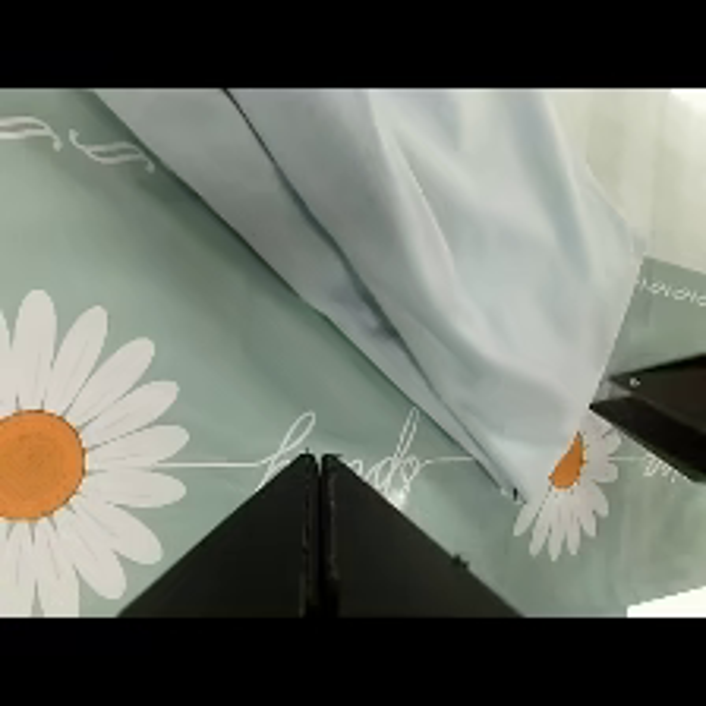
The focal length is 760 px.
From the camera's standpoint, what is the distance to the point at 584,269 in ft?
1.50

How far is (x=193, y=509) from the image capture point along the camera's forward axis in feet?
0.99

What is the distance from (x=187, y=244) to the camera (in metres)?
0.30

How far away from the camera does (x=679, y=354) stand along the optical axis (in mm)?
530

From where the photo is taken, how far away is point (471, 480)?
403mm

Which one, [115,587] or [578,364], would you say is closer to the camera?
[115,587]

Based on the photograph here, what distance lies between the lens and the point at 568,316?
1.477ft

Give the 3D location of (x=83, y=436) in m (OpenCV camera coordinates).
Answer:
(-0.089, 0.026, 0.273)

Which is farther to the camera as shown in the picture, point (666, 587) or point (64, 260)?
point (666, 587)

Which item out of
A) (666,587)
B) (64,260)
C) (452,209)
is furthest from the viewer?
(666,587)

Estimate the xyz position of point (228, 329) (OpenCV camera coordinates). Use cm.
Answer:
(-4.1, -1.5, 30.9)

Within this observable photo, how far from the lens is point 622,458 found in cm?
49.1

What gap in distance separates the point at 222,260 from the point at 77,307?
63 mm

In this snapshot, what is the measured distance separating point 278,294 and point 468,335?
0.12 m

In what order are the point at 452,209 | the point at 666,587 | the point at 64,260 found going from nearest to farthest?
1. the point at 64,260
2. the point at 452,209
3. the point at 666,587

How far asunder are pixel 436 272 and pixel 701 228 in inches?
10.76

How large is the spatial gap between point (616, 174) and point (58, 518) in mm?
385

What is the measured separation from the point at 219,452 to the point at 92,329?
0.07 metres

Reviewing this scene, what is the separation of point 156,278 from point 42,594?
0.396 feet

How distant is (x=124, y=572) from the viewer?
0.28 metres

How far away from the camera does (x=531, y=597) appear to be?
0.44 metres

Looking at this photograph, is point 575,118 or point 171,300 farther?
point 575,118

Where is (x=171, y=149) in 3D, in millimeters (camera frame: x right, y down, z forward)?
(-60, -83, 290)
